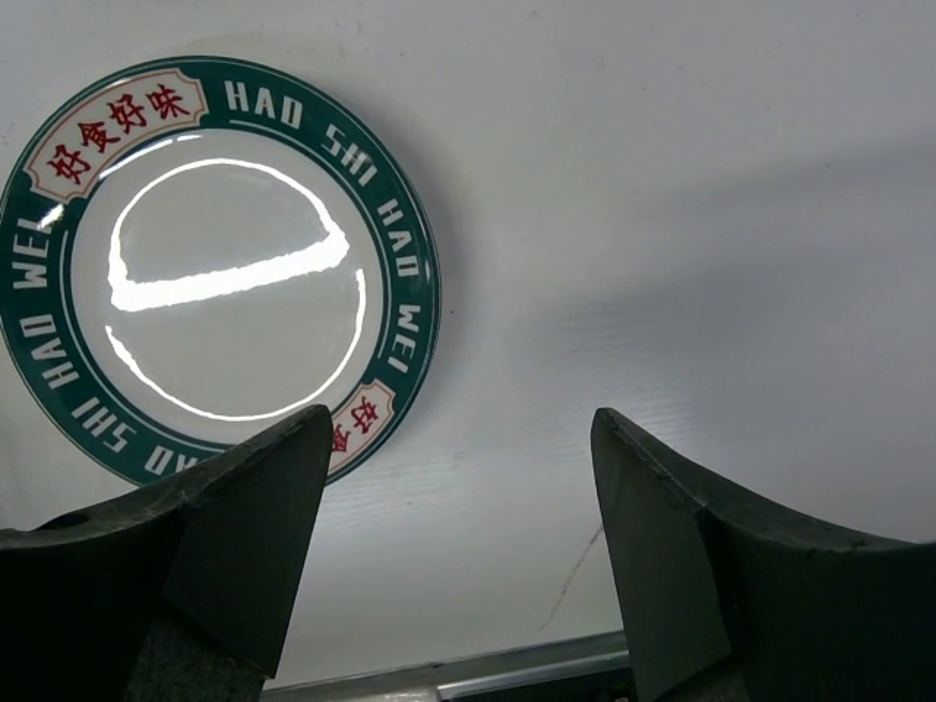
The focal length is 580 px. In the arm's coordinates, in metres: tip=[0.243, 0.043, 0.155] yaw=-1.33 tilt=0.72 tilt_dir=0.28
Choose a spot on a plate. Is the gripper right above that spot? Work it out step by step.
Plate: at (220, 266)
Spot straight below the gripper: (482, 342)
Gap right in the image ~ -0.127 m
Gap up in the image ~ 0.039 m
Image right, in the arm's axes = (cos(yaw), sin(yaw)) = (cos(-1.33), sin(-1.33)) = (0.238, -0.971)
Image up, in the arm's axes = (-sin(yaw), cos(yaw)) = (0.971, 0.238)
Move = gap right * image right + gap up * image up = -0.127 * (0.238, -0.971) + 0.039 * (0.971, 0.238) = (0.008, 0.133) m
Target = tip + move = (0.243, 0.043) + (0.008, 0.133) = (0.251, 0.176) m
Length of the move = sqrt(0.008**2 + 0.133**2) = 0.133 m
Lined up (within 0.02 m)? 0.133 >= 0.02, so no
